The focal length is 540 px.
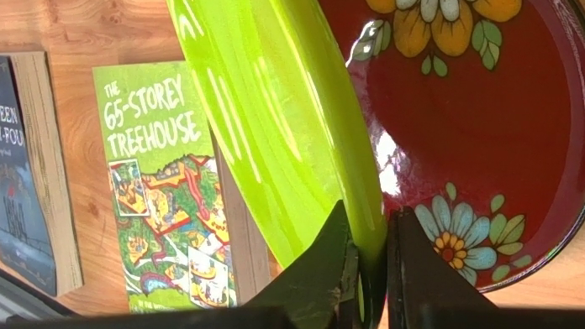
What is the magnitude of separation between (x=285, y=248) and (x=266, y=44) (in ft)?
0.25

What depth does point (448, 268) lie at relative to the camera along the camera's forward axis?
9.3cm

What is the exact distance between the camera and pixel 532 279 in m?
0.22

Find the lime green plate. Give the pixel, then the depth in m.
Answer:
(253, 54), 0.185 m

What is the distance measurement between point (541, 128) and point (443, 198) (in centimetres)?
5.5

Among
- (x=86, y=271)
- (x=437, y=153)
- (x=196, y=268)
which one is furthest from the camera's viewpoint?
(x=86, y=271)

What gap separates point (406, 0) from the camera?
22.2 centimetres

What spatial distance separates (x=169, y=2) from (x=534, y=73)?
0.14 m

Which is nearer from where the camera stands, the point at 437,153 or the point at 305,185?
the point at 305,185

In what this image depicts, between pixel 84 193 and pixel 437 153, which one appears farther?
pixel 84 193

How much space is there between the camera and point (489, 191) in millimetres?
213

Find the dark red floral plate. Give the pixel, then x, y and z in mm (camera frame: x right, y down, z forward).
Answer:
(481, 91), at (75, -29, 206)

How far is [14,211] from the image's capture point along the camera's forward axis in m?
0.55

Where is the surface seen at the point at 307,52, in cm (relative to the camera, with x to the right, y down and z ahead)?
(0.3, -2.2, 10.5)

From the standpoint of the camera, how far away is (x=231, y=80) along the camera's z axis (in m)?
0.20

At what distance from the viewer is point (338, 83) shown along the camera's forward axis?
105mm

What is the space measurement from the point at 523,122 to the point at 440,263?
0.12 m

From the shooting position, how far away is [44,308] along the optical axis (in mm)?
611

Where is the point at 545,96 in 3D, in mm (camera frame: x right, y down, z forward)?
(92, -25, 185)
